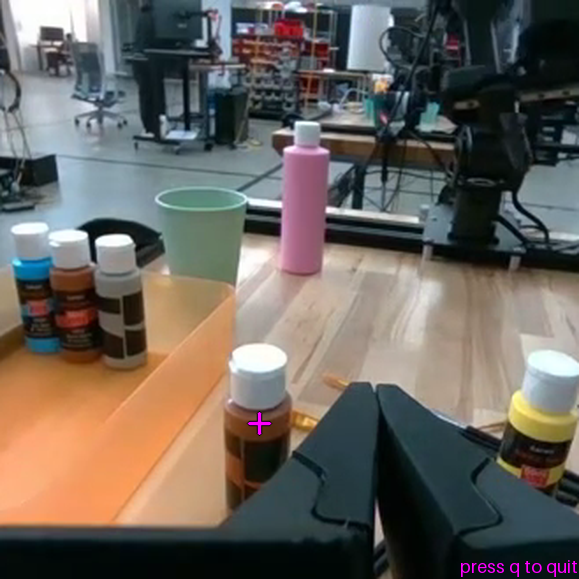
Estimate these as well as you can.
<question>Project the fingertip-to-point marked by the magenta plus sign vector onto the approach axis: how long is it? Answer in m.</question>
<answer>0.138</answer>
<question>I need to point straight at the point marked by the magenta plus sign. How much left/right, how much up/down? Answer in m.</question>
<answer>0.039 to the left, 0.080 down</answer>
